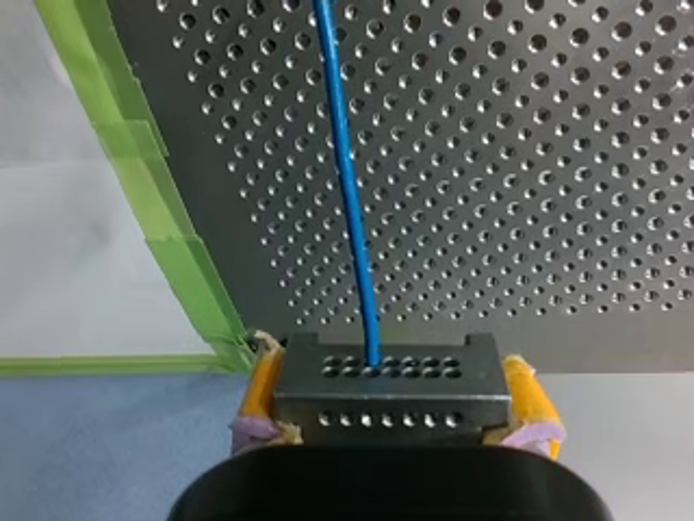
Question: I'd like the distance from the camera to pixel (517, 68). (Unit: millimetres)
Answer: 341mm

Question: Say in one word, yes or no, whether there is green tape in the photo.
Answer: Yes

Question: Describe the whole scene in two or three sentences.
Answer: A dark metal block with rows of holes sits at the bottom of the view, with orange and pale purple pieces on either side of it and a rounded black shape in front. A blue rod or cable extends from the block toward the top, over a grey metal sheet full of round holes. Green tape runs along the left side, bordering a whitish area, with a blue surface at the lower left.

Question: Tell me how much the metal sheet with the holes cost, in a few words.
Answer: Can't tell from the photo.

Question: I want to know how far the perforated table @ (627, 163) is from the camera. (Unit: millimetres)
Answer: 360mm

Question: Is pixel (601, 163) at a shallower depth than pixel (135, 315)? (Y/N)
Answer: Y

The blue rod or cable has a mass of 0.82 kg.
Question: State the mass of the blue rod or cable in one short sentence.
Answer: Its mass is 0.82 kg.

Question: Estimate the camera's range to pixel (367, 24). (Unit: millimetres)
Answer: 341mm

